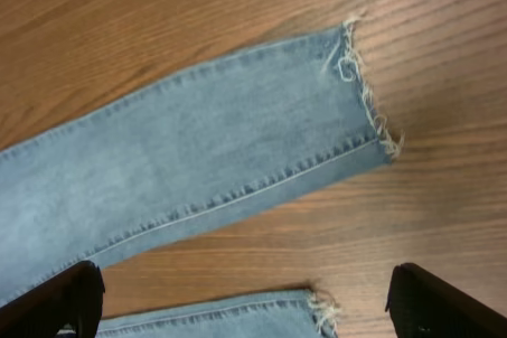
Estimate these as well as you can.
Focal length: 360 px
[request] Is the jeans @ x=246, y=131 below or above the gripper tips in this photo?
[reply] Above
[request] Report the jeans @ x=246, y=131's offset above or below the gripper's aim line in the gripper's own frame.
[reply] Down: 2.3 inches
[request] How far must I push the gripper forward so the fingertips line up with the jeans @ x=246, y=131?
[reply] Roughly 9.9 inches
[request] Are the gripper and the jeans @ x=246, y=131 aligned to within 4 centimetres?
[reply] Nope
